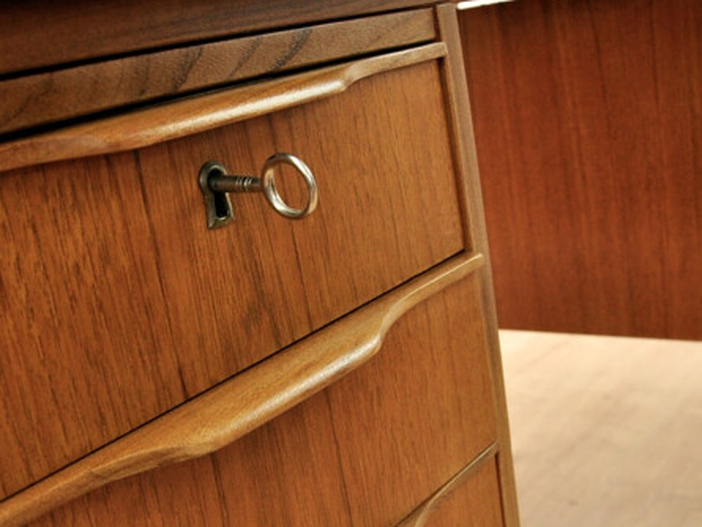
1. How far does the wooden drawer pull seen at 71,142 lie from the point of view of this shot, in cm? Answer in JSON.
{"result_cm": 74.0}
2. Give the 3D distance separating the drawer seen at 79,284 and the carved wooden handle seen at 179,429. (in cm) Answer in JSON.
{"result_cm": 8.8}
